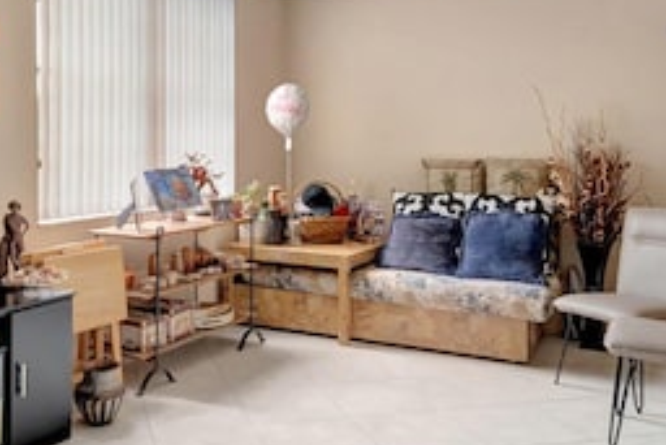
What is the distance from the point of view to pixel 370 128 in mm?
5893

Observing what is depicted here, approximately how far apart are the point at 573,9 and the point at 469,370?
8.15 ft

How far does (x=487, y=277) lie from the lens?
4.75 m

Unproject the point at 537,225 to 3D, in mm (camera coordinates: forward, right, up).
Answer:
(4797, 1180, 8)

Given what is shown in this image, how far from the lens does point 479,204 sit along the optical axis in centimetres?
515

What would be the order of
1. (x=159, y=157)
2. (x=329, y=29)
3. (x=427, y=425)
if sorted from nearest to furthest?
(x=427, y=425) < (x=159, y=157) < (x=329, y=29)

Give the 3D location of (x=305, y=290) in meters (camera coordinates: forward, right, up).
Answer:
(4.98, -0.20, -0.41)

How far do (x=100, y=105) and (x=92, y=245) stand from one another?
2.90 ft

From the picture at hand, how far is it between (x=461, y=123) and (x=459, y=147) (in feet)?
0.55

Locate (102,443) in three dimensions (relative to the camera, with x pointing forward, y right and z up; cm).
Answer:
(320, -97, -91)

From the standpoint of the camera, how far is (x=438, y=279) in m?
4.71

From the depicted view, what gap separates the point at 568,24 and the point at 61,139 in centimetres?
337

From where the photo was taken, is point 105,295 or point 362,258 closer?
point 105,295

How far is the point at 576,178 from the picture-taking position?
513cm

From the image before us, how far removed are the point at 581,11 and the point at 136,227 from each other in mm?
3228

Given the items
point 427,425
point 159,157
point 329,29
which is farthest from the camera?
point 329,29

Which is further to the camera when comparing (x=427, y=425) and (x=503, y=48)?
(x=503, y=48)

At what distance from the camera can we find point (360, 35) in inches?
230

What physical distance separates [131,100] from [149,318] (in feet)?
4.40

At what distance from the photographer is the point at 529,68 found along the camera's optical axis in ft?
17.6

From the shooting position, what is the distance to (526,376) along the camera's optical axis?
4.40 meters

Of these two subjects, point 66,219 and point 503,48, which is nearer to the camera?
point 66,219

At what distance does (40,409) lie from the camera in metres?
3.07
